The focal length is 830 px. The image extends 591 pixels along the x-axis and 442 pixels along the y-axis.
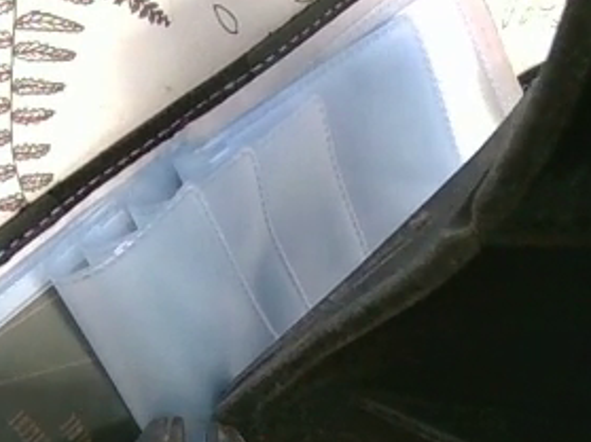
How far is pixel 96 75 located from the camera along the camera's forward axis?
0.471 feet

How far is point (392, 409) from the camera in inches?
4.61

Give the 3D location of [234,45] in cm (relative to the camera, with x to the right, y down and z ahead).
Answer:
(-1.2, -3.2, 15.8)

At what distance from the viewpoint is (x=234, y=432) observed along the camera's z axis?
135mm

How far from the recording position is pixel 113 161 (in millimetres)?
144

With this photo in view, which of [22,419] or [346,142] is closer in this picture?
[22,419]

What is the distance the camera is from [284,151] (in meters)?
0.157

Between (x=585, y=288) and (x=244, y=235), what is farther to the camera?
(x=244, y=235)

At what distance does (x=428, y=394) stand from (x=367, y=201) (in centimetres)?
6.0

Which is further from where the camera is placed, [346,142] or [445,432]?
[346,142]

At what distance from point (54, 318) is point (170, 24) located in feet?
0.185

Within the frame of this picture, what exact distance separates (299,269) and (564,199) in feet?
0.270

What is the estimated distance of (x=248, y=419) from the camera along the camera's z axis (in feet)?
0.448

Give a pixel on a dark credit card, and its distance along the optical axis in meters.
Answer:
(18, 428), 0.127 meters

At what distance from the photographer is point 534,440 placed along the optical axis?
0.347ft

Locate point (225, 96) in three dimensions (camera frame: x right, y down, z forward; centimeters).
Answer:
(-1.3, -2.2, 15.5)

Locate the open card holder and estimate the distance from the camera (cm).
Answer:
[303,185], 15.9 cm

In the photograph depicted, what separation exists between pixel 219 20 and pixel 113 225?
0.143 feet

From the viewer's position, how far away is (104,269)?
0.450 feet
